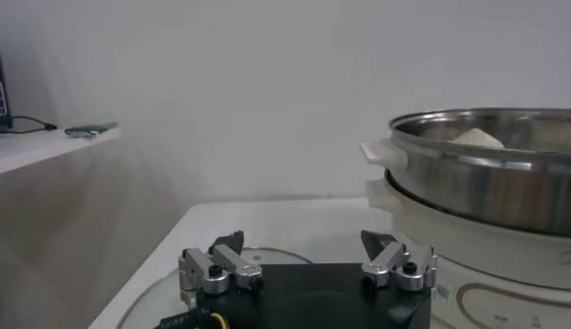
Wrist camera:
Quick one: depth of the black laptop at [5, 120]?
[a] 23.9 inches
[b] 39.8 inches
[a]
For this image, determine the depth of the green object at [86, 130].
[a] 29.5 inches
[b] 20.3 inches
[b]
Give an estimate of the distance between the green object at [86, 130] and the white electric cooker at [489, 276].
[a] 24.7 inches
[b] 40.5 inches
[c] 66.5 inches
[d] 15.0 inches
[a]
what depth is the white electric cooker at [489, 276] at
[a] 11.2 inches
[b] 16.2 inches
[a]
